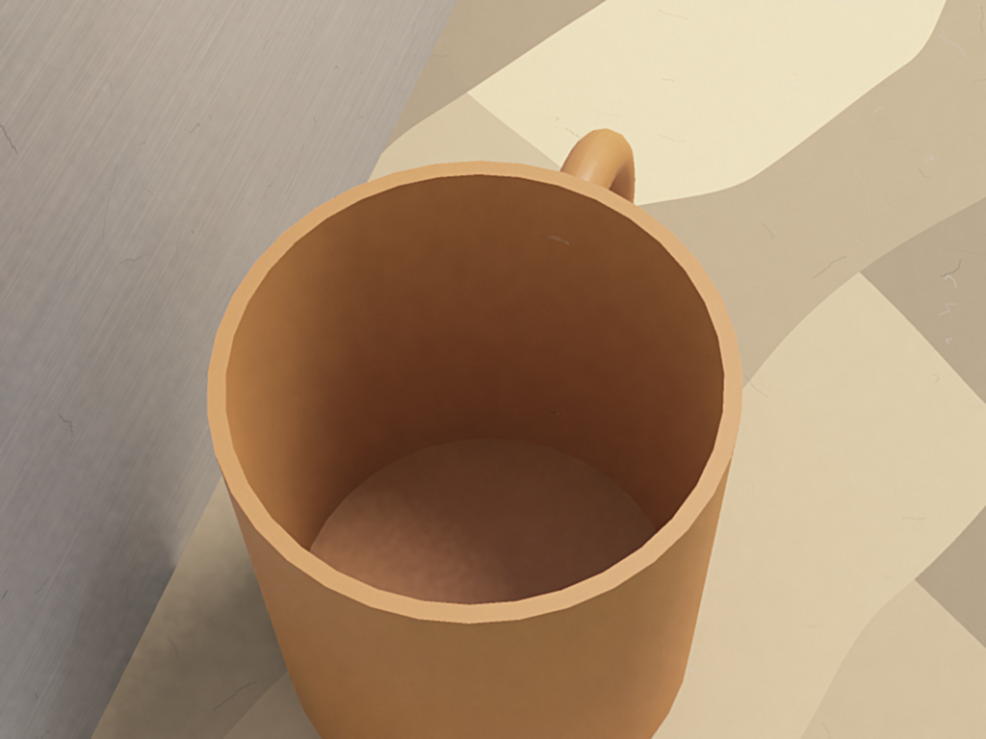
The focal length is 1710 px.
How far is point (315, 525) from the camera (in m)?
0.373
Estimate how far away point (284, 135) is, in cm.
36.4
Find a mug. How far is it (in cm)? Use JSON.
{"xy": [480, 449], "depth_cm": 38.7}
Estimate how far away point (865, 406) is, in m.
0.396
